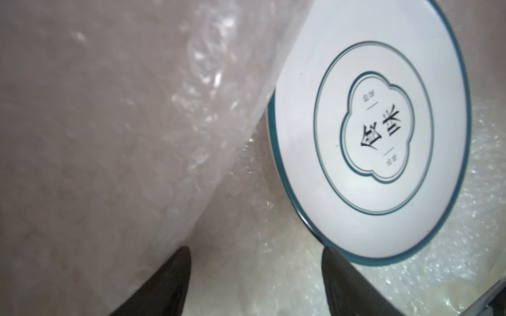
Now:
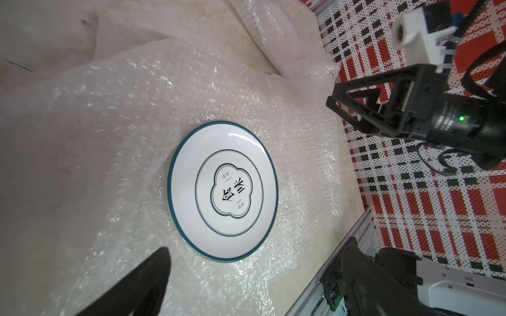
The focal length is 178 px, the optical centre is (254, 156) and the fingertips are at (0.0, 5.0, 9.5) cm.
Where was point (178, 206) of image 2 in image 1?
[287, 147]
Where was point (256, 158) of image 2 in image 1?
[428, 67]
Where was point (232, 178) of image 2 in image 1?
[381, 104]
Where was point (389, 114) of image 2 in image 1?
out of view
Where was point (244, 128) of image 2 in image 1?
out of view
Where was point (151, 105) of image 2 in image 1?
out of view
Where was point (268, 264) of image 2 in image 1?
[427, 267]
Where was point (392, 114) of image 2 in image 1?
out of view
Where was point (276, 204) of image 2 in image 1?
[463, 165]
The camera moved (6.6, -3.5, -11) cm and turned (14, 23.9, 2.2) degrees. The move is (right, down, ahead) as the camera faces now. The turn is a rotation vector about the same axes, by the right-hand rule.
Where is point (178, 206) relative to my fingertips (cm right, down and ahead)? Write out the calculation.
Match in image 1: (287, 147)
Lens distortion: small
With the camera's turn undone = (287, 147) rotated by (-14, -23.9, -2.2) degrees = (212, 192)
Shift in x = 212 - 178 = 34 px
Pixels from centre = 212 - 254 = -42 px
Depth = (focal length * move right - pixels from centre * move ahead) / shift = (178 * 6.6 - (-42) * (-11)) / 34 = (1174.8 - 462) / 34 = 712.8 / 34 = 21.0 cm
Right of the camera ~ -9.0 cm
Down from the camera ~ 5.7 cm
From the fingertips = (right, down, depth) - fingertips = (-9.0, 5.7, 21.0) - (0.0, 5.0, 9.5) = (-9.0, 0.7, 11.5) cm
Between the fingers? no
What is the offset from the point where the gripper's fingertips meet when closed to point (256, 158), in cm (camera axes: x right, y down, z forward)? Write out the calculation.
Match in image 1: (428, 67)
Lens distortion: small
With the camera's turn undone = (428, 67) rotated by (-14, -23.9, -2.2) degrees = (312, 127)
Shift in x = 312 - 256 = 56 px
Pixels from centre = 312 - 254 = 58 px
Depth = (focal length * move right - pixels from centre * move ahead) / shift = (178 * 6.6 - 58 * (-11)) / 56 = (1174.8 - (-638)) / 56 = 1812.8 / 56 = 32.4 cm
Right of the camera = (x - centre x) * depth / focal length = (256 - 254) * 32.4 / 178 = 0.4 cm
Down from the camera = (y - centre y) * depth / focal length = (158 - 156) * 32.4 / 178 = 0.4 cm
From the fingertips = (right, down, depth) - fingertips = (0.4, 0.4, 32.4) - (0.0, 5.0, 9.5) = (0.4, -4.6, 22.9) cm
Between the fingers? no
